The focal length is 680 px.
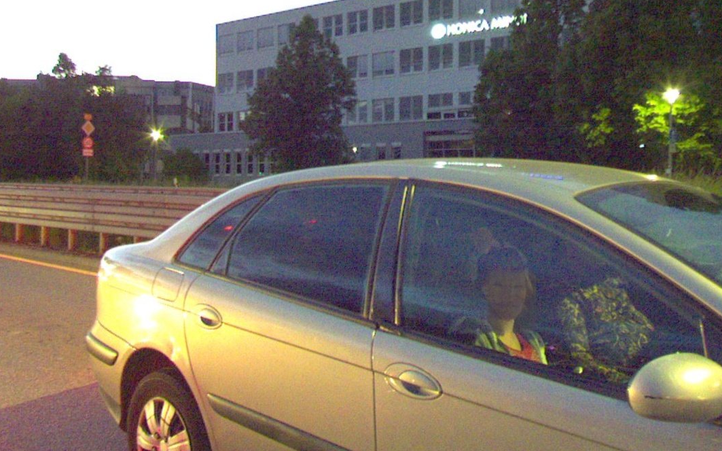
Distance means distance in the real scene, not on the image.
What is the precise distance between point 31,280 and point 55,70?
61.0 meters

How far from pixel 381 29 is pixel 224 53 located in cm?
1814

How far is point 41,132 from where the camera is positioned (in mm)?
60885

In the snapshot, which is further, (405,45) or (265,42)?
(265,42)

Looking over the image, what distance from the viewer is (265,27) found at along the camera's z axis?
60.6m

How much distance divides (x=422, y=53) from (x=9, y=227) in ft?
134

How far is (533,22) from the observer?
34607 mm

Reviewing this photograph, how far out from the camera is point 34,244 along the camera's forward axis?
13341mm

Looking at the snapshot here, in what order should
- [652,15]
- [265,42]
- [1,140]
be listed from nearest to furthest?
[652,15] → [265,42] → [1,140]

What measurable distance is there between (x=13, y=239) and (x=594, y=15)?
2430cm

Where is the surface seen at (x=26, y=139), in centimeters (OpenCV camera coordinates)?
(-3064, -768, 6156)

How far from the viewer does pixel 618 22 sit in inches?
1117

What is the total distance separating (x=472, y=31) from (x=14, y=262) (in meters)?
42.9

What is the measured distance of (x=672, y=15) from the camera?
27.7 m

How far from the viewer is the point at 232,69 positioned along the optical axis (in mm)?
63343

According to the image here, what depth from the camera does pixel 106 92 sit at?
51.1m

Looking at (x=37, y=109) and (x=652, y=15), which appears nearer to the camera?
(x=652, y=15)

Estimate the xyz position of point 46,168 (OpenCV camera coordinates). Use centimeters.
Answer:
(-2878, -507, 6169)

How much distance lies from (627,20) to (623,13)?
2.45 feet

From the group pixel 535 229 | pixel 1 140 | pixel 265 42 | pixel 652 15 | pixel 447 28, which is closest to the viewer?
pixel 535 229

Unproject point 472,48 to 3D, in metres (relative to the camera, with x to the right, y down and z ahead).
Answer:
(8.23, -12.69, 48.97)

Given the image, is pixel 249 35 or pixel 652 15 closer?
pixel 652 15

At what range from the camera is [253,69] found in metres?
61.8
